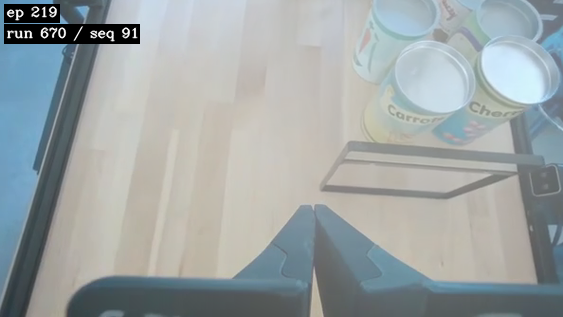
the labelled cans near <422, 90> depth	25.4 centimeters
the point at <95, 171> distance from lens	46.2 centimeters
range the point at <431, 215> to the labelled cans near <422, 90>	28.2 centimeters
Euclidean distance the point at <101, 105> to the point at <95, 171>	11.2 centimeters
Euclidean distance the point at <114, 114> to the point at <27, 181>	106.4 centimeters
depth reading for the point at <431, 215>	46.8 centimeters
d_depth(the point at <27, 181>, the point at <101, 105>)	72.7 centimeters
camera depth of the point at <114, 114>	49.3 centimeters
